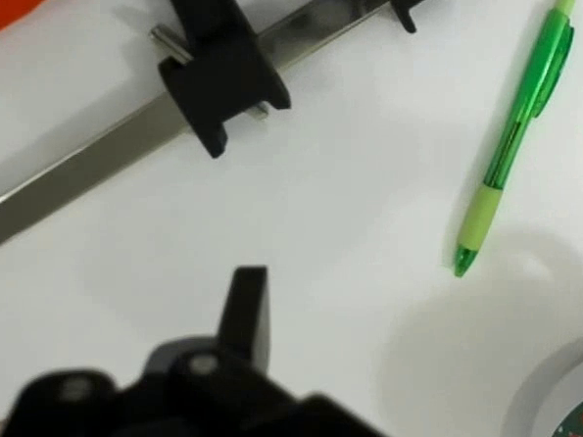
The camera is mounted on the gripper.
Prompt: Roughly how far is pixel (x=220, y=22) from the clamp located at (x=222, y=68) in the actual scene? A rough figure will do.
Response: The clamp located at (x=222, y=68) lies at a distance from pixel (x=220, y=22) of about 18mm.

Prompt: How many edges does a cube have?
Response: Twelve edges

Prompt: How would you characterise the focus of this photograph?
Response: The image is somewhat soft overall, and the dark parts at the bottom edge are blurred.

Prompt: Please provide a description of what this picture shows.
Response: The picture shows a white surface with a green pen on the right, a metal bar fitted with black clamp parts at the top, part of a round object at the lower right, and dark gripper parts at the bottom.

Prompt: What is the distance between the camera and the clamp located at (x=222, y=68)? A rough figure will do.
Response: The range from the camera to the clamp located at (x=222, y=68) is 285mm.

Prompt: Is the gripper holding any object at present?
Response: No, the gripper does not appear to be holding anything.

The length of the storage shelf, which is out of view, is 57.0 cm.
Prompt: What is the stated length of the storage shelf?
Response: 57.0 cm

